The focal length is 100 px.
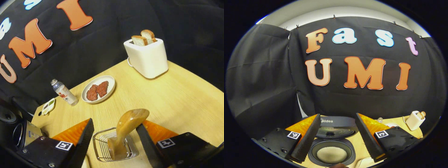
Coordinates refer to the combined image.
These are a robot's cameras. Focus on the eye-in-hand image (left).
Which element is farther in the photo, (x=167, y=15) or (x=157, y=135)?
(x=167, y=15)

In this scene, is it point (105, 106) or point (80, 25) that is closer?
point (105, 106)

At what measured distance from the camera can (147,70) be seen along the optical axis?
35.1 cm

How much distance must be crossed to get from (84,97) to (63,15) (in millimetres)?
599

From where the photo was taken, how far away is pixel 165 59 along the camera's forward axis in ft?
1.056

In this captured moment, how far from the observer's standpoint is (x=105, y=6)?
0.420 meters

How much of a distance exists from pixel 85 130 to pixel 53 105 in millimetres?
637

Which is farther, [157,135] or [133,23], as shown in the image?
[133,23]

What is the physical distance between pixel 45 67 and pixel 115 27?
597mm

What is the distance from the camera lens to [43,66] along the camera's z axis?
57.5 centimetres

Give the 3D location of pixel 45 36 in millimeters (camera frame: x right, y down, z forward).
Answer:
(-449, -350, 450)

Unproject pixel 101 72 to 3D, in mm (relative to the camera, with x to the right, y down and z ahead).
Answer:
(-81, -97, 710)

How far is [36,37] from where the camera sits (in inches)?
16.98

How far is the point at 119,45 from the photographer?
613 millimetres

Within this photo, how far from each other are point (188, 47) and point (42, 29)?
39.18 inches

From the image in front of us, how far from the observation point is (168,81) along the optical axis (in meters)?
0.329

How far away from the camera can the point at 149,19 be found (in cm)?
50.6
